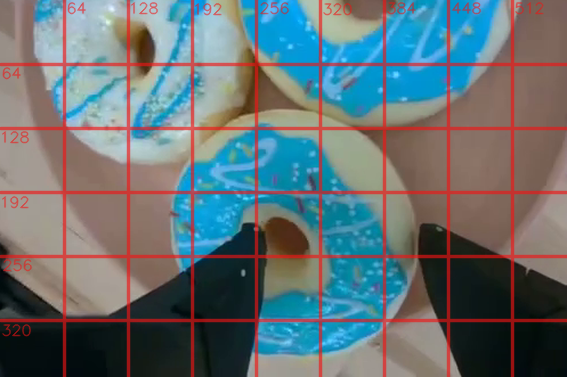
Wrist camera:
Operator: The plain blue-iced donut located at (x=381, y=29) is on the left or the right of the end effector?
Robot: right
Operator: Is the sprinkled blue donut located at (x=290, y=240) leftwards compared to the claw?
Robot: yes
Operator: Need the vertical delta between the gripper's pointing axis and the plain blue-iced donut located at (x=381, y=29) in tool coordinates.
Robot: up by 6 cm
